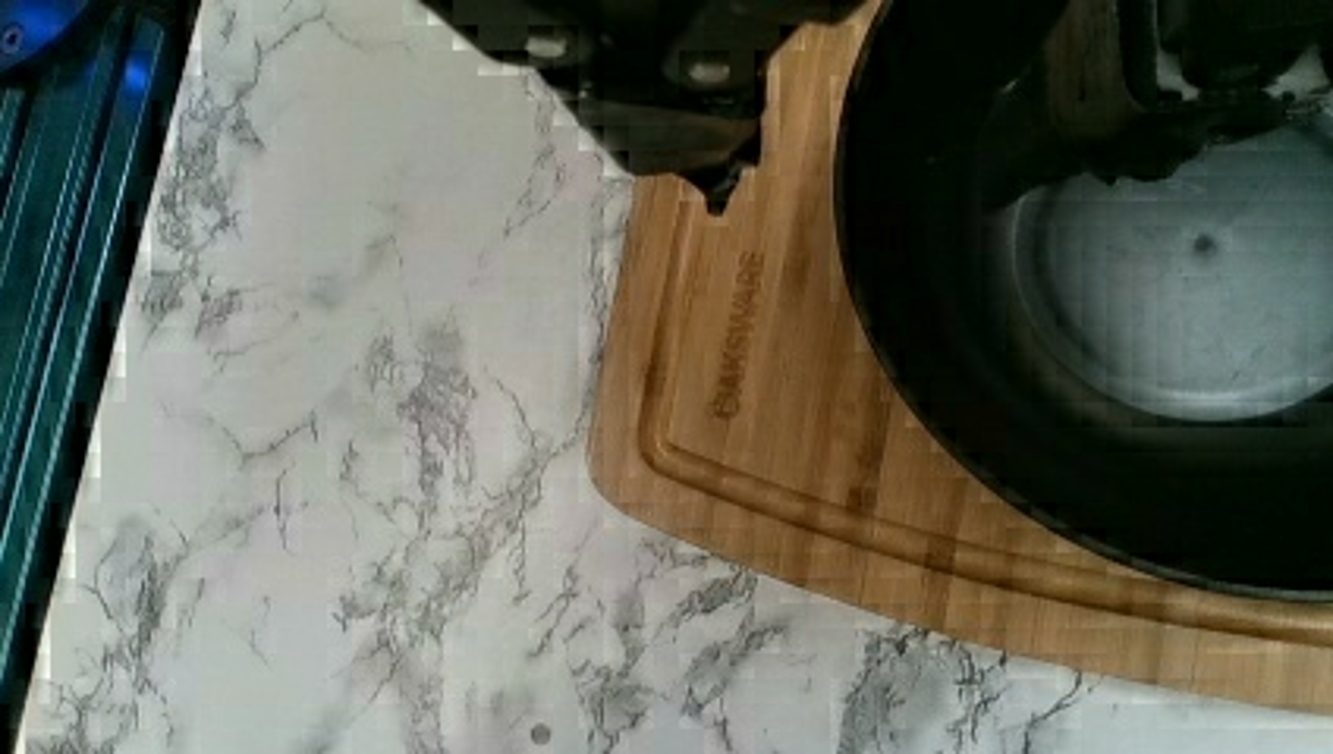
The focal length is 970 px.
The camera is 0.287 m above the counter.
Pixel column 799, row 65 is 0.016 m above the counter.
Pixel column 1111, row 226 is 0.018 m above the counter.
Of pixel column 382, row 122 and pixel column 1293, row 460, pixel column 382, row 122 is lower.
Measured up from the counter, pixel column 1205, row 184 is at 0.016 m.
